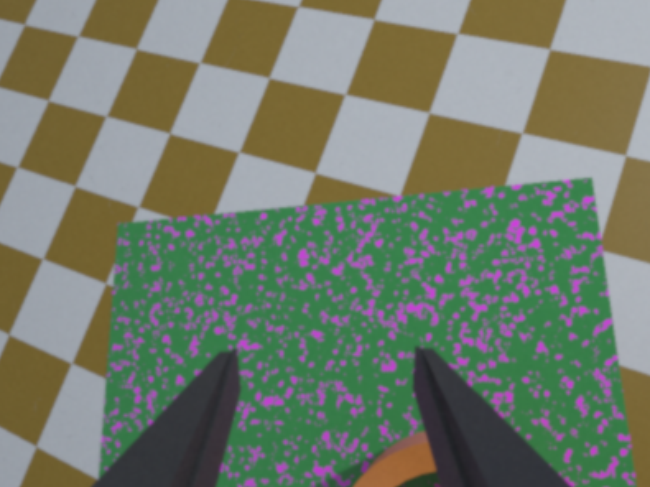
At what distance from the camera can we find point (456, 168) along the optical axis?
0.264 meters

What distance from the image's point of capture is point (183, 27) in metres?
0.331

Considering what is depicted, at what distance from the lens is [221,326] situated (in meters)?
0.270

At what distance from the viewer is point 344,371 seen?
248 millimetres

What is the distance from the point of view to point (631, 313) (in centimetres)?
22.6

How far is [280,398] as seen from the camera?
0.827 feet

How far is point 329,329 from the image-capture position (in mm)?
256

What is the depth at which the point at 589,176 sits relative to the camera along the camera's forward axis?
247 millimetres
